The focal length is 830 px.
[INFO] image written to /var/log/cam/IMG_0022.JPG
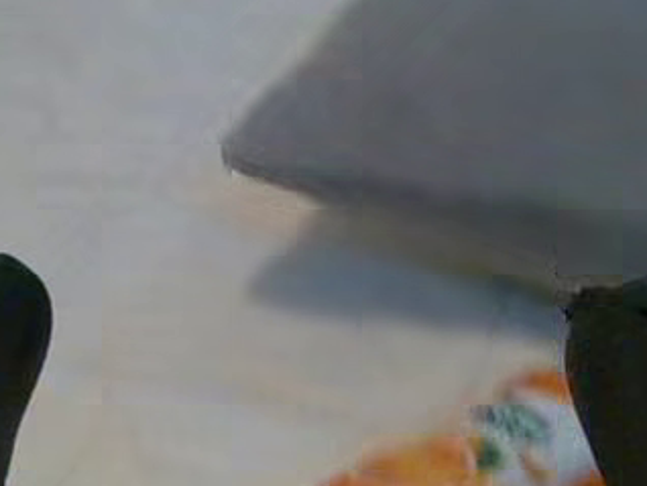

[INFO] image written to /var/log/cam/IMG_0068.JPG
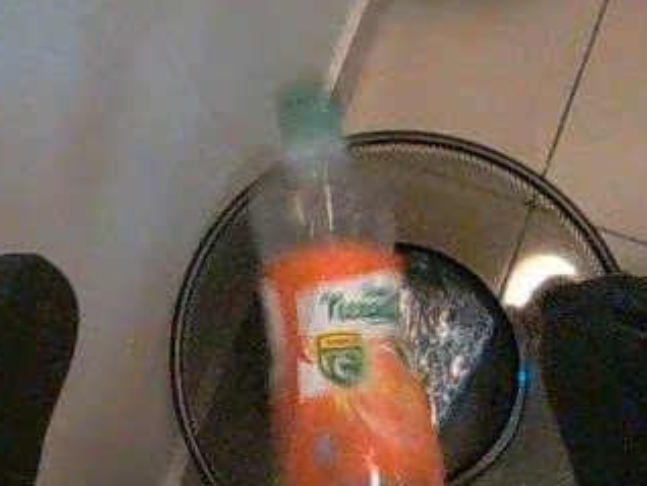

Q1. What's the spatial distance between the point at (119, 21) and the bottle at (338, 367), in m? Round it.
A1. 0.18

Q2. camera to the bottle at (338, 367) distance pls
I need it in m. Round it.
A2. 0.39

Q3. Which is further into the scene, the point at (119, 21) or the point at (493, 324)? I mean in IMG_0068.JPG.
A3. point at (493, 324)

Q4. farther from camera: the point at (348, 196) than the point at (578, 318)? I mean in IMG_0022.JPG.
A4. Yep.

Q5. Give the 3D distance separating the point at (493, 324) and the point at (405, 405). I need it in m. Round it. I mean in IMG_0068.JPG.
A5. 0.26

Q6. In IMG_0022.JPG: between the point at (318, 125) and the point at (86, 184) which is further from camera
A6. point at (86, 184)

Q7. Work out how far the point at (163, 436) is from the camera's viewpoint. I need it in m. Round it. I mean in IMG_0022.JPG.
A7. 0.33

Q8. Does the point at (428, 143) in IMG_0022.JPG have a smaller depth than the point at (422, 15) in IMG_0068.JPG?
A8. Yep.

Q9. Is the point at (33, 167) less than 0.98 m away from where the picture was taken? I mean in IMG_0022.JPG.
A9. Yep.

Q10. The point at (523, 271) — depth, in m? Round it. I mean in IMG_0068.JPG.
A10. 0.63

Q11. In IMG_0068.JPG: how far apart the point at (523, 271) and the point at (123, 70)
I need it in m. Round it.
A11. 0.39

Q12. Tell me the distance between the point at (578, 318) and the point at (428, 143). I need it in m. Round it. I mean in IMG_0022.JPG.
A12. 0.19

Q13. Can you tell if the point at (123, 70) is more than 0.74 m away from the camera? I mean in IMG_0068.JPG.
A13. Nope.

